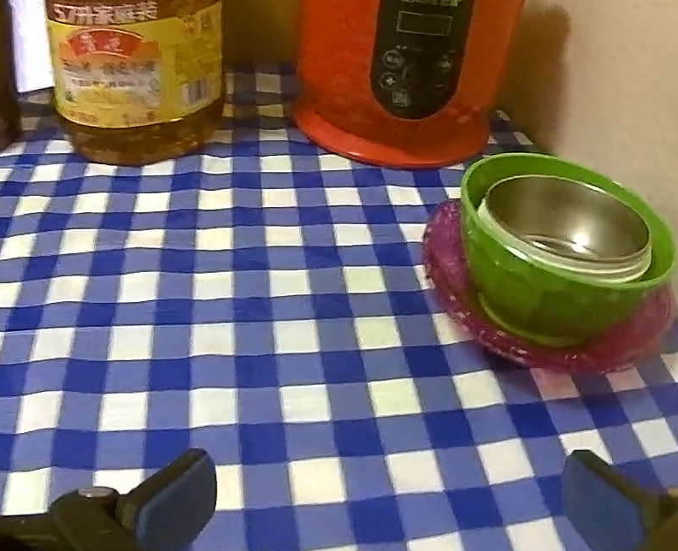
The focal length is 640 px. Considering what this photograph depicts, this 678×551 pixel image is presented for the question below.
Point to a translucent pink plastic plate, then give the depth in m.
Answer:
[545, 345], 0.375 m

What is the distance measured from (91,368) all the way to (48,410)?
0.134 ft

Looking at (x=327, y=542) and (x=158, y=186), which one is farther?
(x=158, y=186)

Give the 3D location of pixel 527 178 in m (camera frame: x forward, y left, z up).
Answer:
(0.428, -0.130, 0.069)

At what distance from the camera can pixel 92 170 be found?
559 millimetres

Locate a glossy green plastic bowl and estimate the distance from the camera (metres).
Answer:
(566, 285), 0.341 metres

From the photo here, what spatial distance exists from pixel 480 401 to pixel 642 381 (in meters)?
0.126

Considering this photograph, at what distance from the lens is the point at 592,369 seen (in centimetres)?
36.0

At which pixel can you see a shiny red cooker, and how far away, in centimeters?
(408, 20), 48.8 centimeters

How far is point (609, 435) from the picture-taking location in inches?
14.55

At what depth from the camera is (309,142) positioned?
0.621 metres

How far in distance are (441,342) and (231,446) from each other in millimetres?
159

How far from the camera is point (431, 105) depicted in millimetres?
541

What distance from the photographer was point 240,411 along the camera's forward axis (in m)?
0.368

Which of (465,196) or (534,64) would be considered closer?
(465,196)

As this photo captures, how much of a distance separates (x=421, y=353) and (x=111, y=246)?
0.251 m

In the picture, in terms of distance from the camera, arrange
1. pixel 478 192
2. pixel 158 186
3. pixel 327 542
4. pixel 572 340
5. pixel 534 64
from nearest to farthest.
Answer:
pixel 327 542
pixel 572 340
pixel 478 192
pixel 158 186
pixel 534 64

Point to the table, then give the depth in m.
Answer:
[66, 319], 0.412 m

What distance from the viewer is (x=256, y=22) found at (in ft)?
2.278

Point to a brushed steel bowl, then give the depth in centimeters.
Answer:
[566,229], 42.6 centimeters

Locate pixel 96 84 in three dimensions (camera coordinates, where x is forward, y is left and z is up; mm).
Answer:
(507, 211, 165)

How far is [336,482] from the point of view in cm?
33.4
